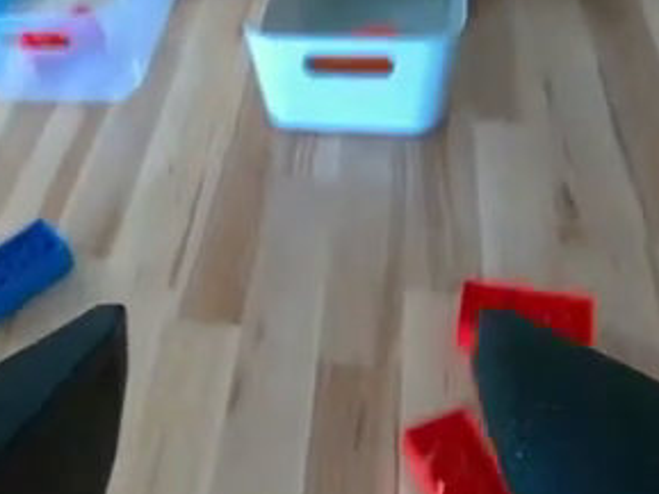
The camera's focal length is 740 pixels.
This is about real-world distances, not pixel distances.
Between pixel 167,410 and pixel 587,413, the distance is 32.3 cm.
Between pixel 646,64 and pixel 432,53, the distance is 18.5 cm.
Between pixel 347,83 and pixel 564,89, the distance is 15.9 cm.
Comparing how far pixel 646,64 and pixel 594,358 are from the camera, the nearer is pixel 594,358.
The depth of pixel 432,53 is 44.8 cm.
